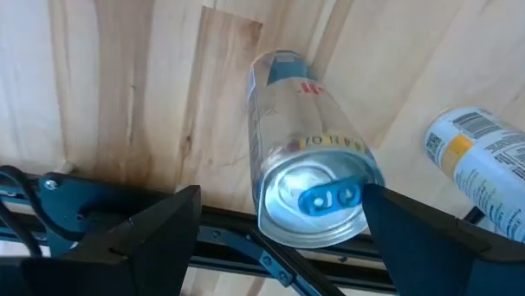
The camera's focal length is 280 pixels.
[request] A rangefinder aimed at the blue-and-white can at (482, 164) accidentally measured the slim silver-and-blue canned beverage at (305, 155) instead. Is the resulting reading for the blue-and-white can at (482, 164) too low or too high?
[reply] too low
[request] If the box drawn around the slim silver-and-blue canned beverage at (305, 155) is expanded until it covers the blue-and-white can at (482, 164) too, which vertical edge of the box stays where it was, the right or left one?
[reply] left
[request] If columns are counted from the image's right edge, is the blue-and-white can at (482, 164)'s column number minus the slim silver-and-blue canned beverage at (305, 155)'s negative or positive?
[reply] negative
